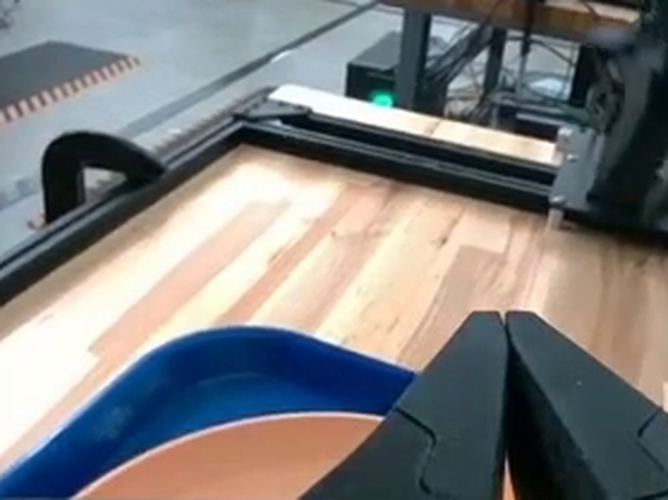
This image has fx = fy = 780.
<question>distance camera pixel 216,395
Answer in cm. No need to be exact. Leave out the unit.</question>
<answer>46</answer>
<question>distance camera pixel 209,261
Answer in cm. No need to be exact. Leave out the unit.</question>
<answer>58</answer>
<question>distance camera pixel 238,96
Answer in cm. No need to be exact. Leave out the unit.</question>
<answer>331</answer>
